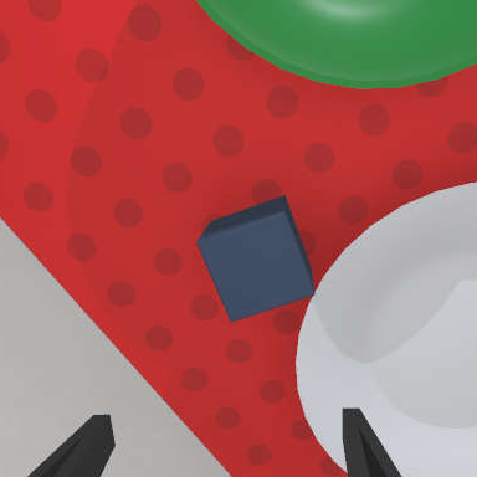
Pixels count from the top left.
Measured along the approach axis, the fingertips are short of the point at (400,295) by 14.9 centimeters.
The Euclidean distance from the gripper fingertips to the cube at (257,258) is 10.8 centimeters.
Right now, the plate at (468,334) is 20.1 centimeters from the gripper tips.
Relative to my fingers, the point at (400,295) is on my right.
